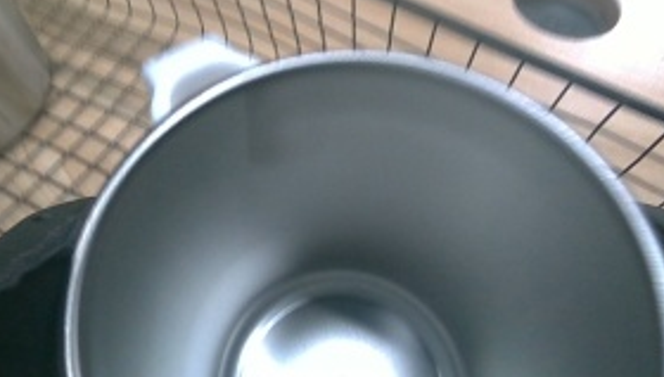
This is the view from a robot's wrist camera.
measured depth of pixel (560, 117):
220 millimetres.
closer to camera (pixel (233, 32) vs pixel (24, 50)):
Pixel (24, 50).
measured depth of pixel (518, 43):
239 millimetres.
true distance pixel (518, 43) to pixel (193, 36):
150 millimetres.
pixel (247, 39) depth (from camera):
239 millimetres.
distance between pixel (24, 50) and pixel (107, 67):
36 millimetres.
